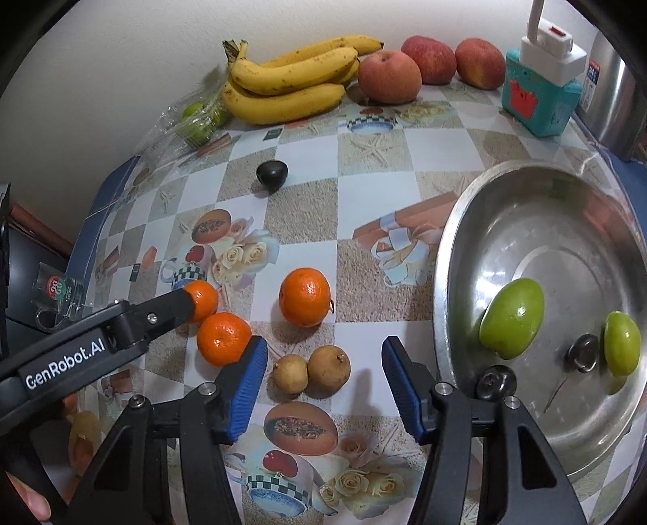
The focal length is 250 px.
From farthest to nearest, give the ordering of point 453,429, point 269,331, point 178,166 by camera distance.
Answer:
point 178,166, point 269,331, point 453,429

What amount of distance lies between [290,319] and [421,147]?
18.8 cm

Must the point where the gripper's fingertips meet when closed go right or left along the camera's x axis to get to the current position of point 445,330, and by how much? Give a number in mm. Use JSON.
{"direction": "right", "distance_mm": 62}

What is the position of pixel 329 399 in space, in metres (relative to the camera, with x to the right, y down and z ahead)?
(0.005, 0.080, 0.149)

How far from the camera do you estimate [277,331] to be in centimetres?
17.6

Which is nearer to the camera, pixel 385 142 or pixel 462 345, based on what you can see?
pixel 462 345

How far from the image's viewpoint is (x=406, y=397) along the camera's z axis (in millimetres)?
72

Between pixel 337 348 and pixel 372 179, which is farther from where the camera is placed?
pixel 372 179

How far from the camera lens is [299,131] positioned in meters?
0.244

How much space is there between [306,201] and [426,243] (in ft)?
0.347

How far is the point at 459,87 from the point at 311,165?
9.54 inches

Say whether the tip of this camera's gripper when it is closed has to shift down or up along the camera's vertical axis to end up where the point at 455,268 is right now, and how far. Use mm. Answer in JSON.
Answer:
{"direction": "up", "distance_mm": 42}

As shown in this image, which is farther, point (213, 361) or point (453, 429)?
point (213, 361)

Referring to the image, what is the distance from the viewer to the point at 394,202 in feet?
0.597

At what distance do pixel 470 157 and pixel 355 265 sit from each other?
14.9cm

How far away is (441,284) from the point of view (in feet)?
0.402

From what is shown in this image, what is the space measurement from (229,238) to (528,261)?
10.03 inches

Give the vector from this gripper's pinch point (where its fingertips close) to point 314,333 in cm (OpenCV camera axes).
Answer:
(-0.6, 0.2, 3.9)

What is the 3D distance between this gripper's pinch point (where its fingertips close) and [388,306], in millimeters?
55

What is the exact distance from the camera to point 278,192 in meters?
0.219

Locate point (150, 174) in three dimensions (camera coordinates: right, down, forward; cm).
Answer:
(-30.8, -18.6, 34.0)

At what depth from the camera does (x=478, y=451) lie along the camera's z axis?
0.284 ft

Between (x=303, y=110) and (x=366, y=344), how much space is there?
256mm

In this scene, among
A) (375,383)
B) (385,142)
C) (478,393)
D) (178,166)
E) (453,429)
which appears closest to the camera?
(453,429)

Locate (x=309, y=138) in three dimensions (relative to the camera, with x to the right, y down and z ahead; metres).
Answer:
(-0.014, -0.148, 0.234)

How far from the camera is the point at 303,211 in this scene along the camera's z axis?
20.4 cm

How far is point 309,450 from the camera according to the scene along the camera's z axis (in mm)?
139
